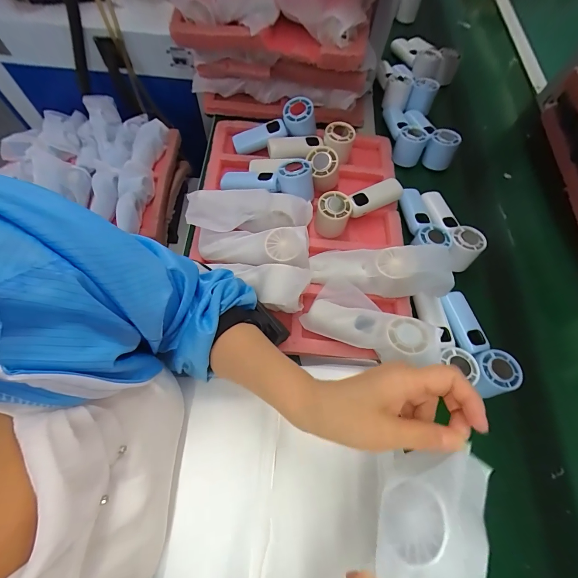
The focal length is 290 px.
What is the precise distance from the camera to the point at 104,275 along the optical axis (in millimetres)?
211

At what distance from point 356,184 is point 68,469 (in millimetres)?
558

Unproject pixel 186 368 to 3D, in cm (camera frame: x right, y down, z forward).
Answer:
(-12.0, 9.3, 34.5)

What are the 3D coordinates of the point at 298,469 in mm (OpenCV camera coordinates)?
(11, 197, 322)

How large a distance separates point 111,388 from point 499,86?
179.3cm

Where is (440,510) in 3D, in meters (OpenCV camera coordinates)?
(0.103, 0.151, 0.200)

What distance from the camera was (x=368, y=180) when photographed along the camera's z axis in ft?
1.824

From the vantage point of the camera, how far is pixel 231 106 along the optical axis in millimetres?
607

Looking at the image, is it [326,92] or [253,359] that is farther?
[326,92]

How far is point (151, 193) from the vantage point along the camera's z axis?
0.701 m

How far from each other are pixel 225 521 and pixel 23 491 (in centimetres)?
21.3

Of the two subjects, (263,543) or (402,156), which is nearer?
(263,543)

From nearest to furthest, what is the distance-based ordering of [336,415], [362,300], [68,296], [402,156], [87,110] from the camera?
[68,296] → [336,415] → [362,300] → [402,156] → [87,110]

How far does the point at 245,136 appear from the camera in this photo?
0.542 m

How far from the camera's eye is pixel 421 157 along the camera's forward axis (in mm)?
593

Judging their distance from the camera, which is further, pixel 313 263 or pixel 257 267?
pixel 313 263

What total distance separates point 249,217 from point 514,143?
2.149 feet

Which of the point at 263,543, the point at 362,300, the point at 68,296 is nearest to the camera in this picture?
the point at 68,296

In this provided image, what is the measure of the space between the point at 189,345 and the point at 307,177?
32.0 centimetres

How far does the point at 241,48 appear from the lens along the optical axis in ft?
1.700

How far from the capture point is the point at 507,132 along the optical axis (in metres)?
0.665

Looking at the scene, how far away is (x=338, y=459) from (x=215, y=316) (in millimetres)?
203

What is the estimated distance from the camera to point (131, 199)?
2.248 ft
